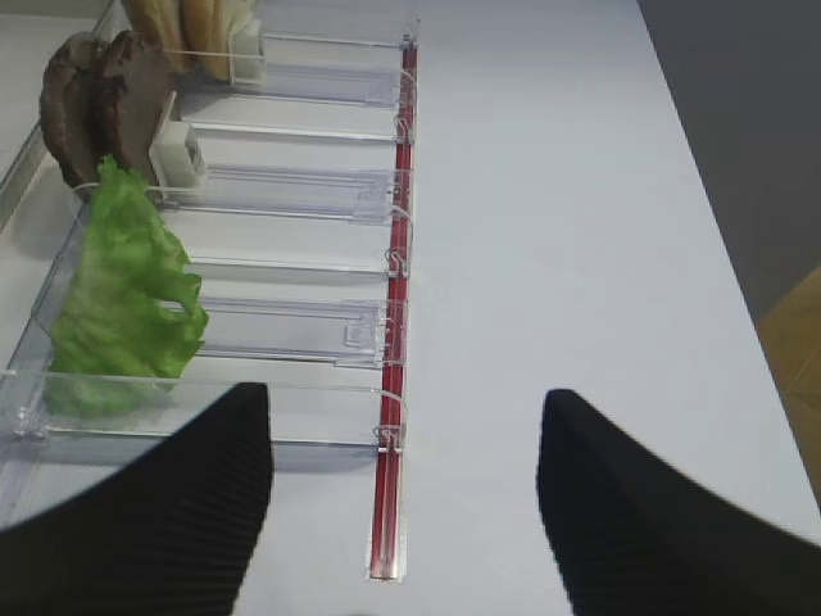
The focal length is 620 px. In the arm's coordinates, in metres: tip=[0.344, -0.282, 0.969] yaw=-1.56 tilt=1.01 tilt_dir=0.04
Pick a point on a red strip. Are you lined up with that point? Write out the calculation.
Red strip: pixel (395, 335)
Spot straight below the gripper: (424, 592)
Gap right in the image ≈ -0.015 m
Gap up in the image ≈ 0.125 m
Image right, in the arm's axes = (cos(yaw), sin(yaw)) = (cos(-1.56), sin(-1.56)) = (0.011, -1.000)
Image up, in the arm's axes = (-sin(yaw), cos(yaw)) = (1.000, 0.011)
Move = gap right * image right + gap up * image up = -0.015 * (0.011, -1.000) + 0.125 * (1.000, 0.011) = (0.125, 0.016) m
Target = tip + move = (0.344, -0.282) + (0.125, 0.016) = (0.469, -0.266) m
Distance to move = sqrt(0.125^2 + 0.016^2) = 0.126 m
Lined up (within 0.02 m)? 0.126 >= 0.02, so no
